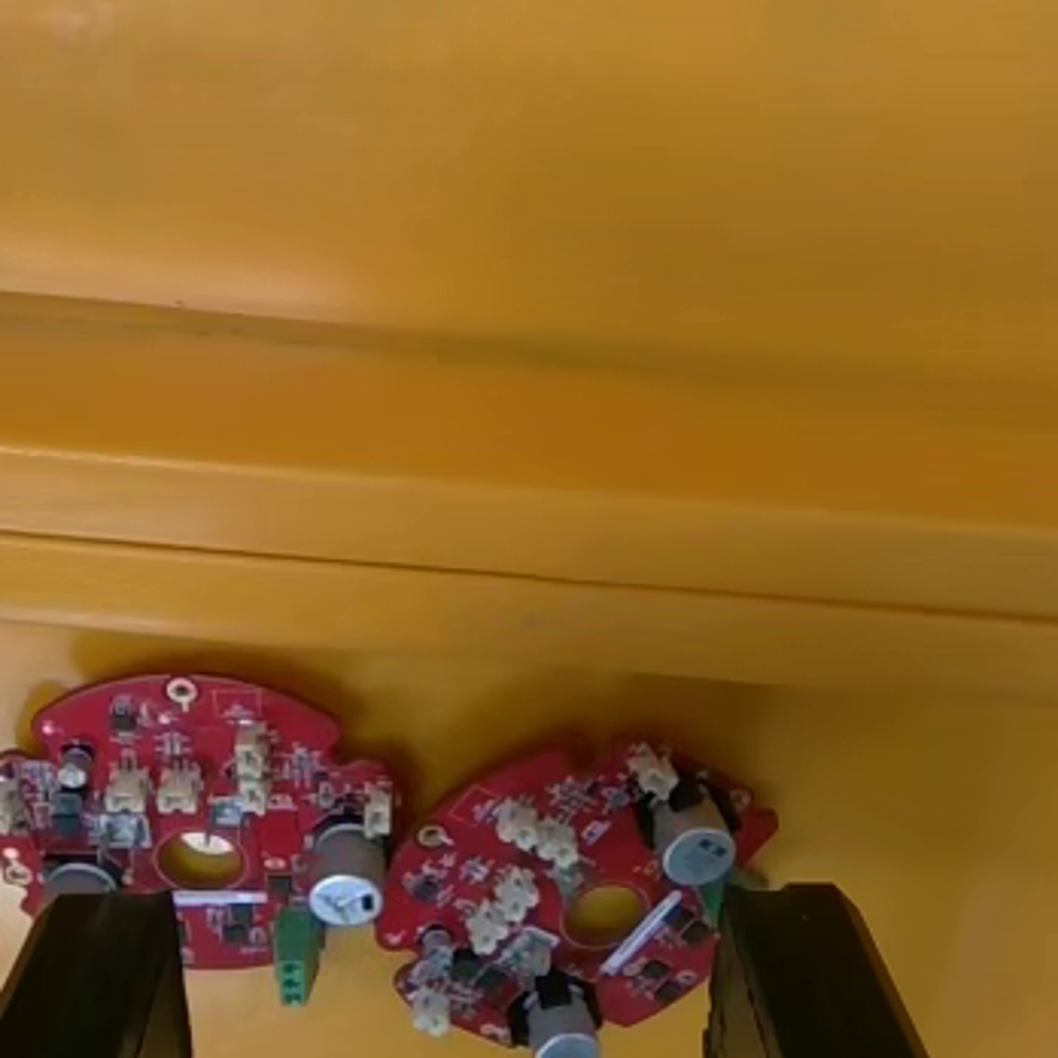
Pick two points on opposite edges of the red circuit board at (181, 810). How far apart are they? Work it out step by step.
Physical size ≈ 7.0 cm
Edges: (5, 753), (308, 852)
Size in pixels = √((308 - 5)² + (852 - 753)²) = 319 px
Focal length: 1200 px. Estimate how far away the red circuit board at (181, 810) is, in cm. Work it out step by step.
Depth = focal length × physical size / size in pixels = 1200 × 7.0 / 319 = 26.3 cm
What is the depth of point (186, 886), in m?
0.275
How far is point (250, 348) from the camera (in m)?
0.228
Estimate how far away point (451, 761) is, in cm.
26.9
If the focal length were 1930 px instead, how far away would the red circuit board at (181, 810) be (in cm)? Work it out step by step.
Depth = focal length × physical size / size in pixels = 1930 × 7.0 / 319 = 42.4 cm
